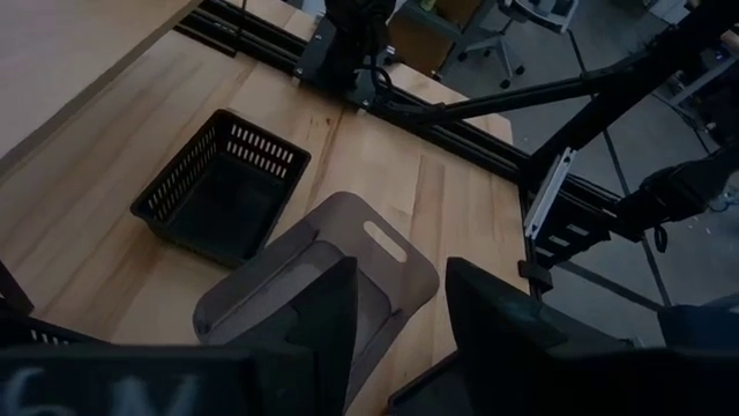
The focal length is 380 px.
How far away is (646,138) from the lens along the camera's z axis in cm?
317.3

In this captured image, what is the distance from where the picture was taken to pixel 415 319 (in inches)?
16.64

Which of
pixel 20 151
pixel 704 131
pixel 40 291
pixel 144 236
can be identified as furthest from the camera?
pixel 704 131

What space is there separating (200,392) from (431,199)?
52.0 centimetres

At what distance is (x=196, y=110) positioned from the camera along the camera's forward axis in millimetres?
449

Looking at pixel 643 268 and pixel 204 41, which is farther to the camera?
pixel 643 268

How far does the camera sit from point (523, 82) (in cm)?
276.4

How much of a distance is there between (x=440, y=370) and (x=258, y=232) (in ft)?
0.776

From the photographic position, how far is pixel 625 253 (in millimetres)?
2110

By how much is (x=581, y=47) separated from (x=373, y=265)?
4057mm

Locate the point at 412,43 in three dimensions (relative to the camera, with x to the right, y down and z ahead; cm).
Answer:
(21.9, -91.4, 202.5)

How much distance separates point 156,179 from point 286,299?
16.3 centimetres

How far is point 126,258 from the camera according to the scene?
329 millimetres

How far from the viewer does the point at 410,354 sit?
1.306ft

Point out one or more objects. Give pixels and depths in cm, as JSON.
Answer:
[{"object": "office chair", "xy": [502, 36], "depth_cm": 292.8}]

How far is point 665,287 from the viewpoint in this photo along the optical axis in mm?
2096

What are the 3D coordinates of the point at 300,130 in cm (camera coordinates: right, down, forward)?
(-9.7, -11.0, 50.6)

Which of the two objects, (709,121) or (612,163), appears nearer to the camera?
(612,163)
